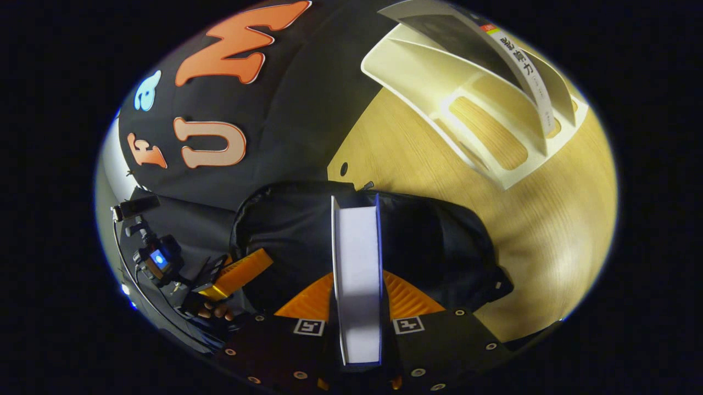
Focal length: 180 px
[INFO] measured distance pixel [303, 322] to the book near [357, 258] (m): 0.066
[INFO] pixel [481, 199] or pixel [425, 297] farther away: pixel [481, 199]
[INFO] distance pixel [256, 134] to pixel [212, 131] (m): 0.174
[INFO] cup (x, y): cup not found
